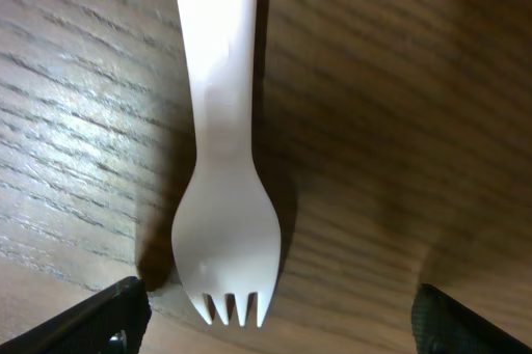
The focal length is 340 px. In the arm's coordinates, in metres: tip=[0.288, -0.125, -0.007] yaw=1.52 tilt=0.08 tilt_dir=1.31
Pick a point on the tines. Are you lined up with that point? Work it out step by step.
Tines: pixel (229, 302)
Where the gripper would land: (274, 302)
Gap right in the image ≈ -0.013 m
Gap up in the image ≈ -0.001 m
Image right, in the arm's axes = (cos(yaw), sin(yaw)) = (cos(1.52), sin(1.52)) = (0.051, 0.999)
Image up, in the arm's axes = (-sin(yaw), cos(yaw)) = (-0.999, 0.051)
Move = gap right × image right + gap up × image up = -0.013 × (0.051, 0.999) + (-0.001) × (-0.999, 0.051) = (0.000, -0.013) m
Goal = tip + move = (0.288, -0.125) + (0.000, -0.013) = (0.288, -0.138) m
Length of the move = √(0.000² + (-0.013)²) = 0.013 m
Lined up (within 0.02 m)? 0.013 < 0.02, so yes
